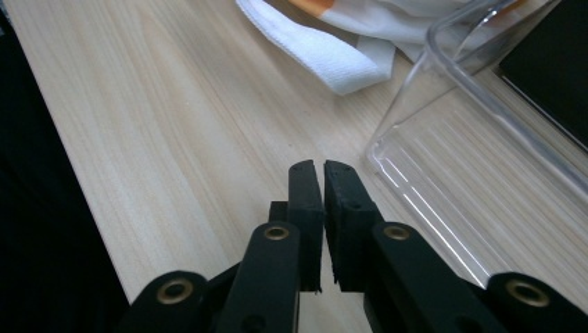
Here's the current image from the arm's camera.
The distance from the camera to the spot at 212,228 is 14 cm.
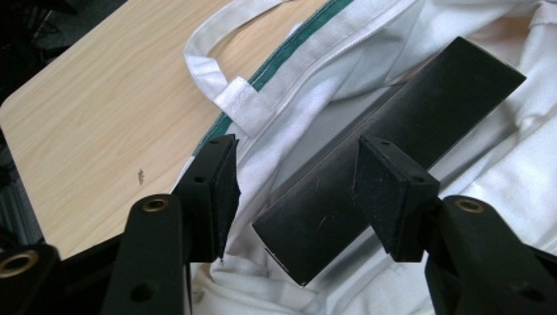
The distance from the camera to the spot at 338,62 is 20 cm.
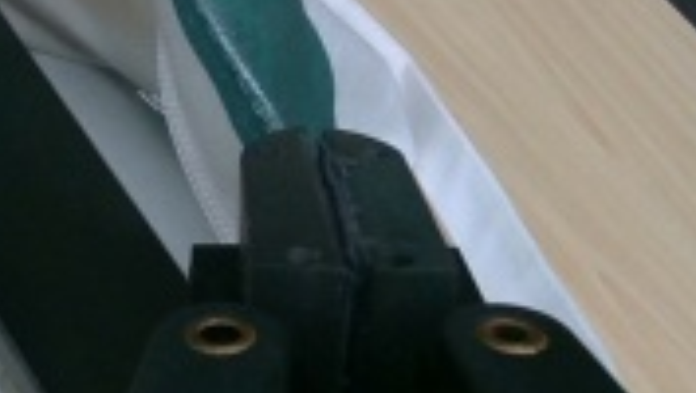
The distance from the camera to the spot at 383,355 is 8 cm.
